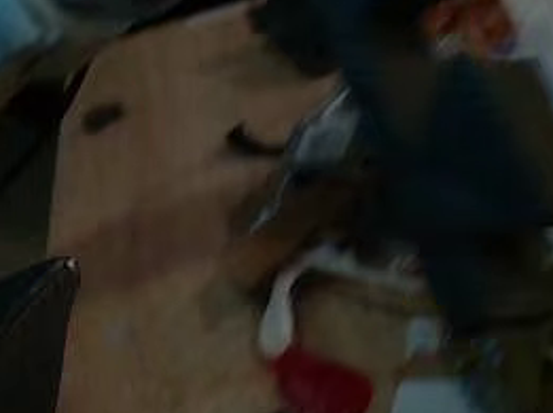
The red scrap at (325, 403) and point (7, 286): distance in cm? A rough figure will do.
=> About 22 centimeters.
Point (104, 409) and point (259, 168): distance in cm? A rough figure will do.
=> About 17 centimeters.
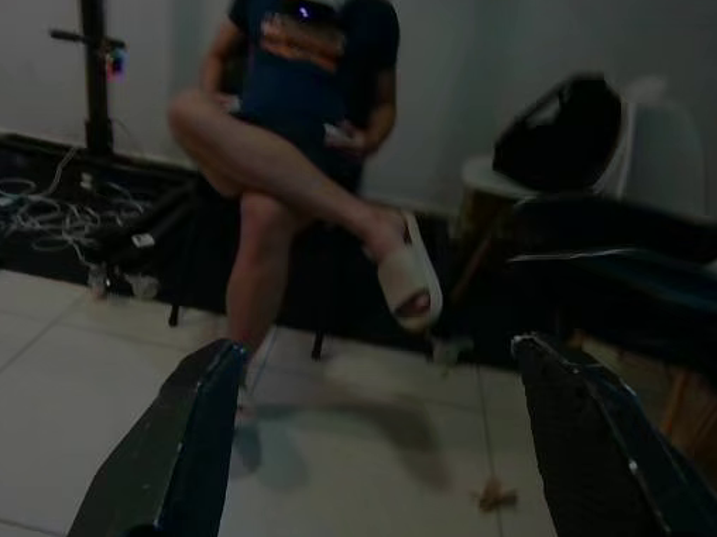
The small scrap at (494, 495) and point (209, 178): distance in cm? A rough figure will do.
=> About 84 centimeters.
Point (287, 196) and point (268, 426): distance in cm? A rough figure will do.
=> About 50 centimeters.
